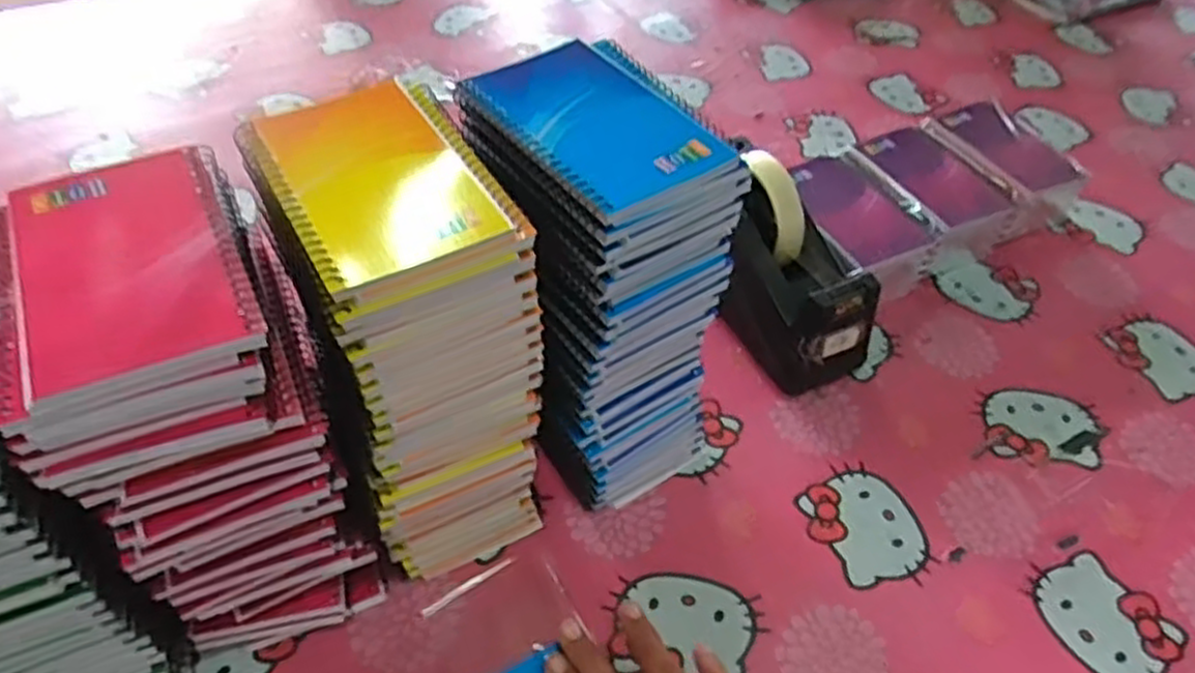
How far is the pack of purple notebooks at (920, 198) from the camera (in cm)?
71.9
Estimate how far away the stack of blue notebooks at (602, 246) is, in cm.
48.1
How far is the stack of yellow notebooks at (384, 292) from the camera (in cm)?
44.4
